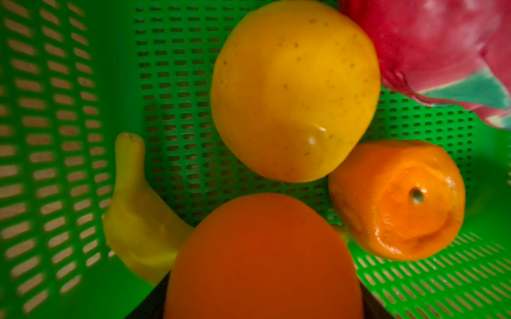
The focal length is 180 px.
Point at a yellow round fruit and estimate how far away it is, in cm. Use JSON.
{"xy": [295, 84], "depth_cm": 6.4}
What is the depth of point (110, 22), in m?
0.11
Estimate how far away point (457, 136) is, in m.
0.16
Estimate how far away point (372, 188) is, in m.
0.10
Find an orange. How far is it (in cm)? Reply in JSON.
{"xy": [396, 187], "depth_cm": 10.2}
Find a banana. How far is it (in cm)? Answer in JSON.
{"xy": [146, 233], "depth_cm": 9.4}
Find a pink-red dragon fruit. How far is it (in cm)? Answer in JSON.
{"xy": [442, 42], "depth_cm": 7.2}
